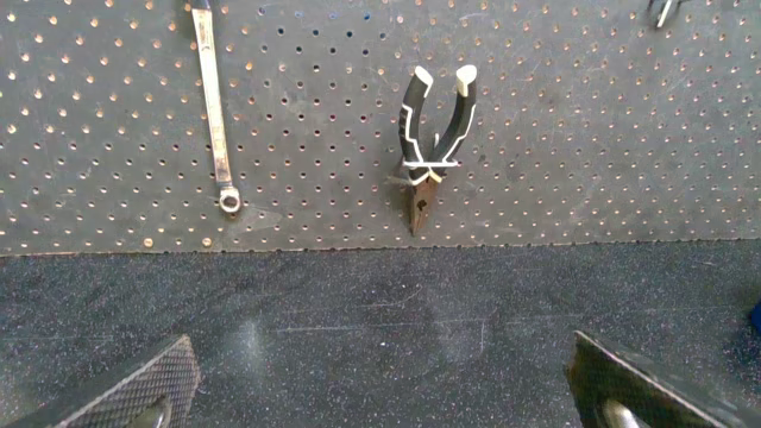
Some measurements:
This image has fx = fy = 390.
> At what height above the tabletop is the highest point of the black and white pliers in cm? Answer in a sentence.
Measured up from the tabletop, the highest point of the black and white pliers is at 17.4 centimetres.
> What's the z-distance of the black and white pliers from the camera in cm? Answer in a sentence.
Relative to the camera, the black and white pliers sits at a depth of 31.9 centimetres.
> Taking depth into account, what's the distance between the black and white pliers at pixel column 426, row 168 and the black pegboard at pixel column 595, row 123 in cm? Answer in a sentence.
The estimated distance from the black pegboard at pixel column 595, row 123 to the black and white pliers at pixel column 426, row 168 is 17.0 centimetres.
